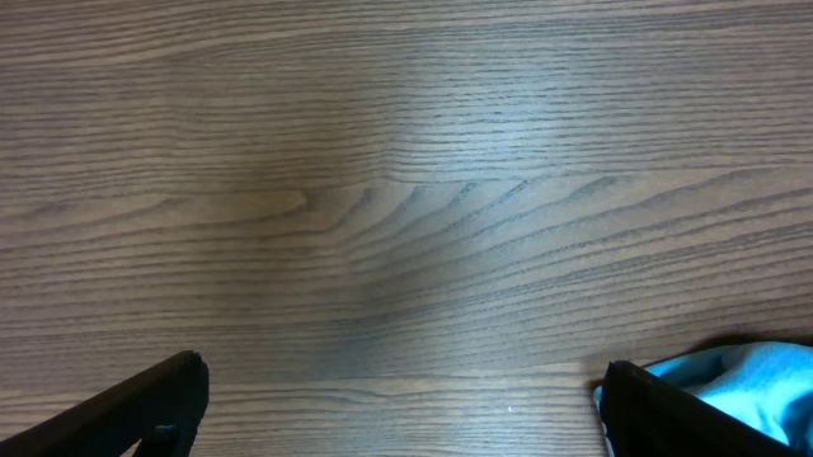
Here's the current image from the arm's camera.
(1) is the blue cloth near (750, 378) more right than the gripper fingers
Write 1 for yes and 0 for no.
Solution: 1
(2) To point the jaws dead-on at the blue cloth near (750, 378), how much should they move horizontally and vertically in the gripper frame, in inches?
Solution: 8.1 inches right; 4.6 inches down.
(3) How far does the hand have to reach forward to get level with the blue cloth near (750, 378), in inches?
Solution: 4.4 inches.
